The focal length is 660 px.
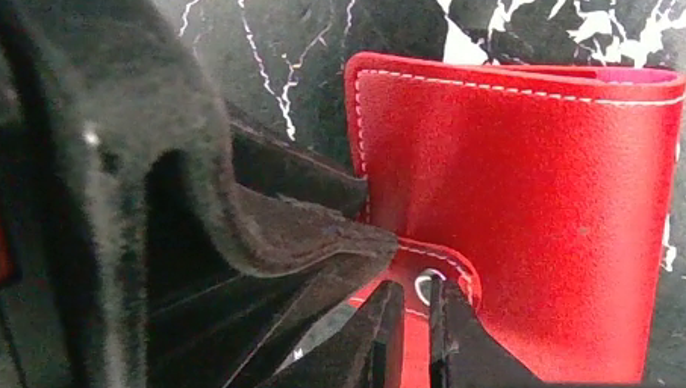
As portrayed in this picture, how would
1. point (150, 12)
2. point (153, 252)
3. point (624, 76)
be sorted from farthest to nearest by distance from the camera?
point (624, 76), point (153, 252), point (150, 12)

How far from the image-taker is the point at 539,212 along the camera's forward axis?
0.464 ft

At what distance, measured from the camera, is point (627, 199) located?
0.434ft

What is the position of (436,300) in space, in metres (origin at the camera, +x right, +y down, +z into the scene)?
(0.020, 0.022, 0.135)

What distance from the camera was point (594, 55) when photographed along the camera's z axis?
14.0 centimetres

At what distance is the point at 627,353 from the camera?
0.487 feet

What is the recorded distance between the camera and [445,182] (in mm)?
151

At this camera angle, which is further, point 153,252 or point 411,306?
point 411,306

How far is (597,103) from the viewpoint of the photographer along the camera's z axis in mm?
127

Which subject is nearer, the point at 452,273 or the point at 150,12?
the point at 150,12

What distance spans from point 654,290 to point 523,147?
4.8 cm

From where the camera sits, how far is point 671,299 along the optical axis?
156 millimetres

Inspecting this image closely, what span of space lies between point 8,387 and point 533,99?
104 mm

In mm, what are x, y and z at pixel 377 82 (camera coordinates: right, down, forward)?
(8, -25, 149)

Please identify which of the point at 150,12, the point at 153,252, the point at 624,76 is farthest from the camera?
the point at 624,76

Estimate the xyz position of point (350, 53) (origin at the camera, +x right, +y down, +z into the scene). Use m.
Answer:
(0.003, -0.034, 0.163)

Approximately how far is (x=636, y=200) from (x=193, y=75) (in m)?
0.110

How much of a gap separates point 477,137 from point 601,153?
2.7 cm

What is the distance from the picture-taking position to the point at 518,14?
0.143m

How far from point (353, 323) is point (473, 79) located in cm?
5.9

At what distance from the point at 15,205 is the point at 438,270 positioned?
0.384ft

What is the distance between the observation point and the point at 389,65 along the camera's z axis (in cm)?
14.6
